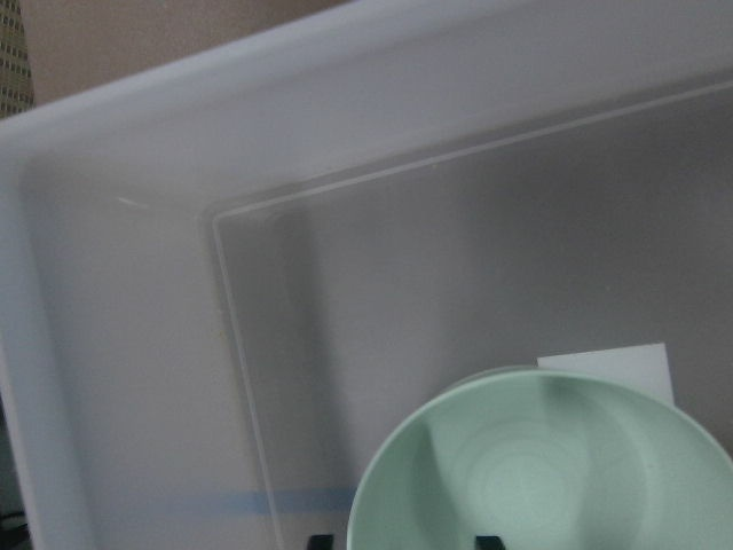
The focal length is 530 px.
Q1. Along the viewing direction, how far away is pixel 520,421?
1) 38.1 centimeters
2) 20.3 centimeters
A1. 2

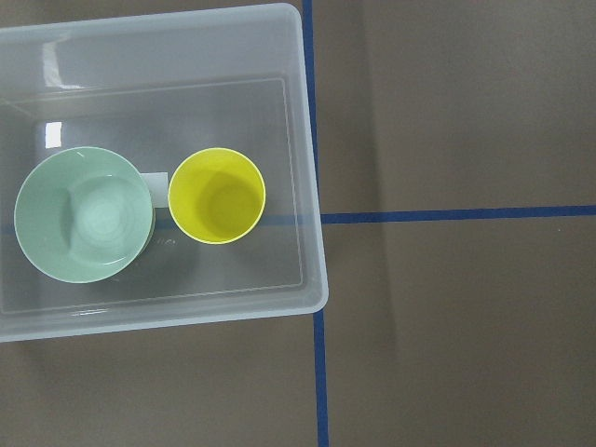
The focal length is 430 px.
Q2. Along the viewing direction, how far away is pixel 196,389?
1) 40.7 centimeters
2) 20.3 centimeters
3) 81.8 centimeters
4) 164.0 centimeters
A2. 1

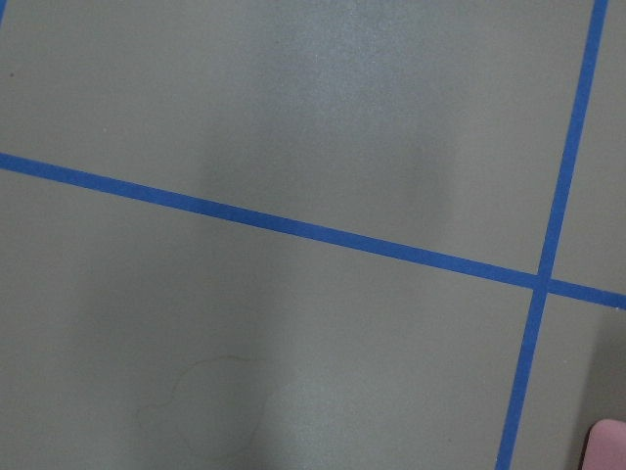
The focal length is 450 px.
Q3. Along the viewing direction, how far away is pixel 374,259?
1) 30.5 centimeters
2) 15.2 centimeters
A3. 1

